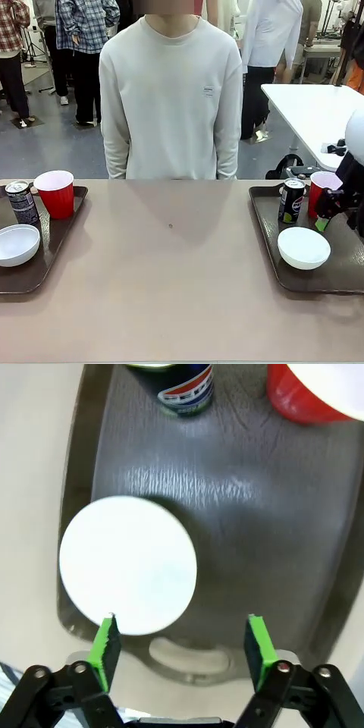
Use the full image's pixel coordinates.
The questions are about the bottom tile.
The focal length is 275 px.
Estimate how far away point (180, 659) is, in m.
0.28
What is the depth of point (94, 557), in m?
0.21
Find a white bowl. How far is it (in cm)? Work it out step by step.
Pixel: (128, 564)
Opposite edges: (61, 541), (194, 588)
Span in the image = √((194 - 61)² + (588 - 541)²) = 141 px
Real span ≈ 11.3 cm
Depth = focal length × real span / span in the image = 275 × 11.3 / 141 = 22.0 cm
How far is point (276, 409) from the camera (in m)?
0.21
